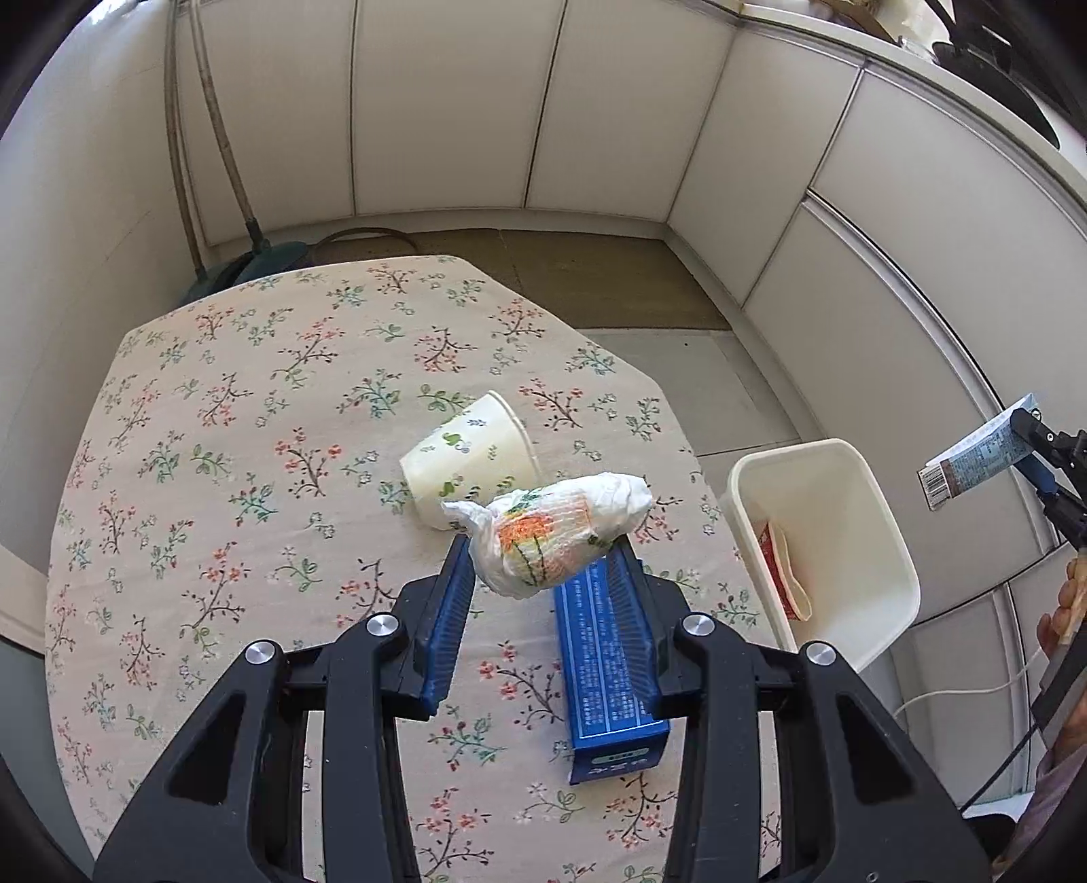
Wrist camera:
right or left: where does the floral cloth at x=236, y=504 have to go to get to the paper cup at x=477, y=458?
right
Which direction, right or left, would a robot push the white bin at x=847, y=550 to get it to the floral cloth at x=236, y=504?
left
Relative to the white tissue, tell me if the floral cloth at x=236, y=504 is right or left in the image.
left
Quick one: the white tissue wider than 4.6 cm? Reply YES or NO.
NO
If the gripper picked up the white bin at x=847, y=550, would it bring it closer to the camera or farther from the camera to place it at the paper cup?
closer
